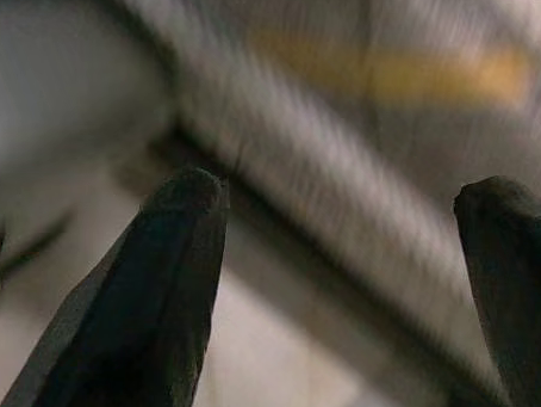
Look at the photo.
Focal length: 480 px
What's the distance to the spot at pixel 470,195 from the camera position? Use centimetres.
9.8 centimetres.
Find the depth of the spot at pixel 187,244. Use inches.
2.7 inches.
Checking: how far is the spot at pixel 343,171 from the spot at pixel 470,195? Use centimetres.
8.6 centimetres.
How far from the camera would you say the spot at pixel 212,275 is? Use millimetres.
90 millimetres.
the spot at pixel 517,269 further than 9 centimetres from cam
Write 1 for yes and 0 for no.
0
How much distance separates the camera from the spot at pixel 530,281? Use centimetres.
6.5 centimetres.
